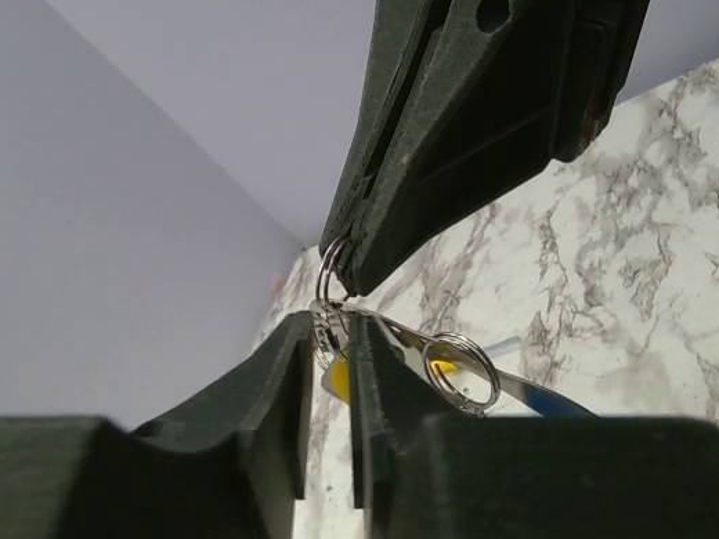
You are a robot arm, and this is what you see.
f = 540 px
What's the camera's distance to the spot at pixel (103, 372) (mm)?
About 699 millimetres.

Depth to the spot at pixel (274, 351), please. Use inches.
About 4.5 inches.

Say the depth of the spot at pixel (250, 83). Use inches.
About 31.6 inches.

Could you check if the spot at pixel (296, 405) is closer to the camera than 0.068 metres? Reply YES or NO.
NO.

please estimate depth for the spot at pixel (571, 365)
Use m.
About 0.438 metres.

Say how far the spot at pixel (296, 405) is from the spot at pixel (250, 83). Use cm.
About 77.0 centimetres.

